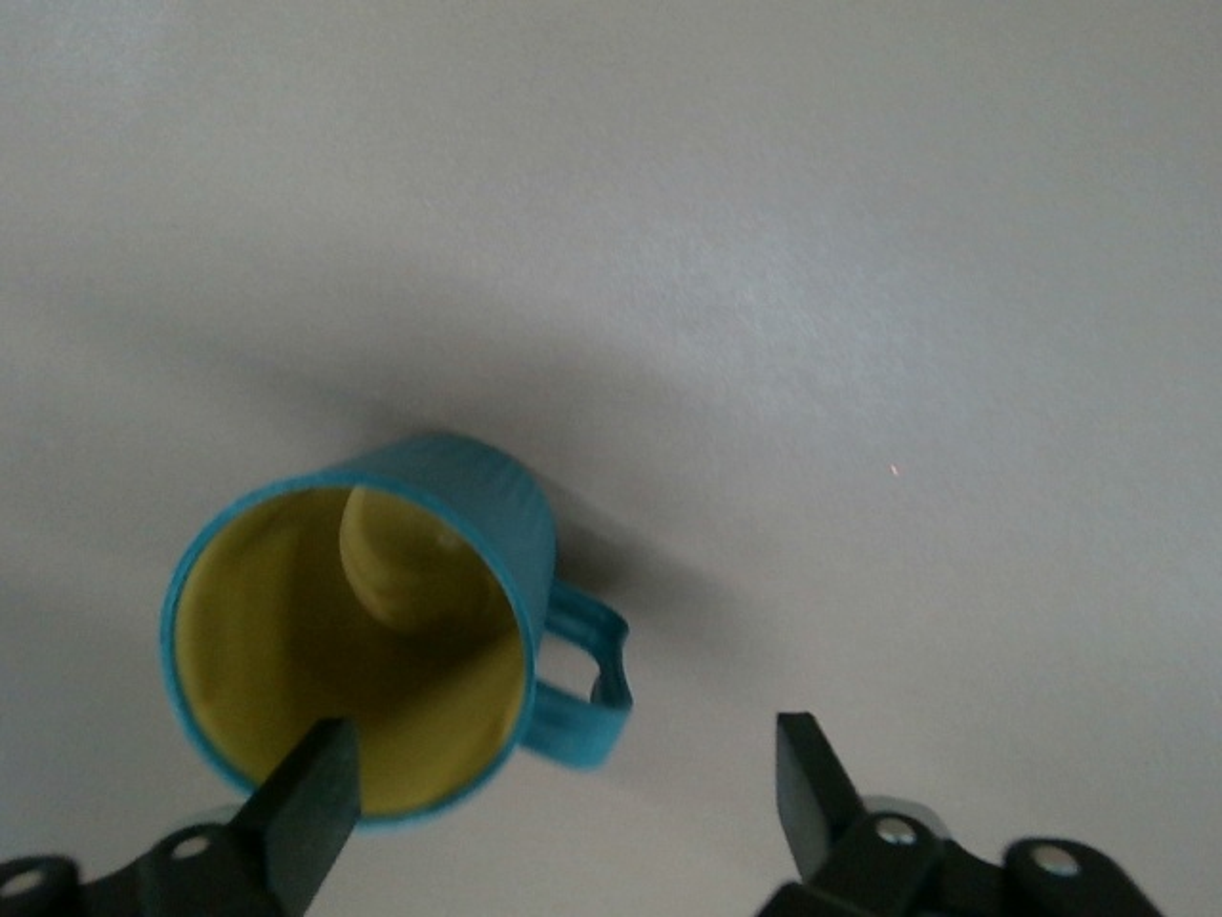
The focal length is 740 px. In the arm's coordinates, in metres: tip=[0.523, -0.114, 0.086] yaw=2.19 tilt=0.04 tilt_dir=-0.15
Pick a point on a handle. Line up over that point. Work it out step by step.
Handle: at (575, 730)
Going straight down, the gripper lands at: (585, 616)
Offset right in the picture ≈ 0.000 m
Offset up in the picture ≈ -0.017 m
Picture right, in the arm's axes = (cos(yaw), sin(yaw)) = (cos(2.19), sin(2.19)) = (-0.580, 0.814)
Picture up, in the arm's axes = (-sin(yaw), cos(yaw)) = (-0.814, -0.580)
Move = offset right * picture right + offset up * picture up = 0.000 * (-0.580, 0.814) + (-0.017) * (-0.814, -0.580) = (0.014, 0.010) m
New position = tip + move = (0.523, -0.114) + (0.014, 0.010) = (0.537, -0.104) m
Distance to move = sqrt(0.014^2 + 0.010^2) = 0.017 m
Lined up already (within 0.02 m)? 0.017 < 0.02, so yes
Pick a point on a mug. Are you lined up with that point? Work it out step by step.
Mug: at (379, 591)
Going straight down, the gripper lands at: (585, 616)
Offset right in the picture ≈ -0.070 m
Offset up in the picture ≈ 0.006 m
Picture right, in the arm's axes = (cos(yaw), sin(yaw)) = (cos(2.19), sin(2.19)) = (-0.580, 0.814)
Picture up, in the arm's axes = (-sin(yaw), cos(yaw)) = (-0.814, -0.580)
Move = offset right * picture right + offset up * picture up = -0.070 * (-0.580, 0.814) + 0.006 * (-0.814, -0.580) = (0.036, -0.060) m
New position = tip + move = (0.523, -0.114) + (0.036, -0.060) = (0.559, -0.174) m
Distance to move = sqrt(0.036^2 + (-0.060)^2) = 0.070 m
Lined up (within 0.02 m)? 0.070 >= 0.02, so no
